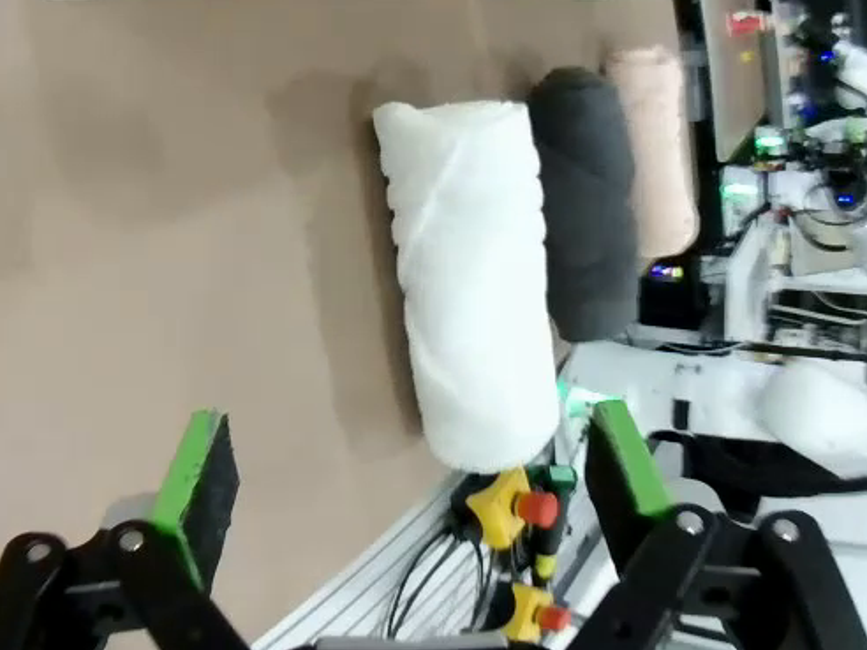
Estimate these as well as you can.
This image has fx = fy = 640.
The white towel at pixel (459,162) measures 81 millimeters across.
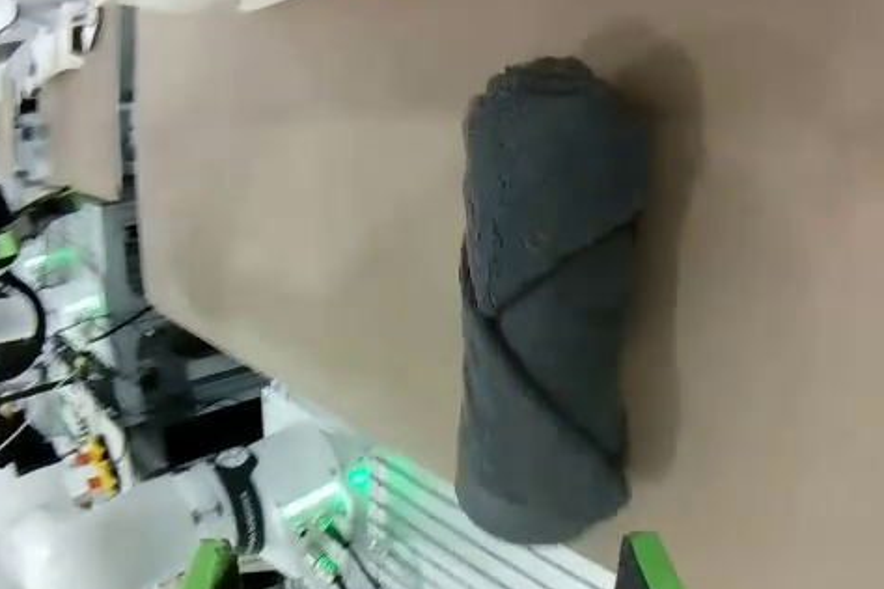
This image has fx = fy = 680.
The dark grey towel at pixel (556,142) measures 66 millimeters across.
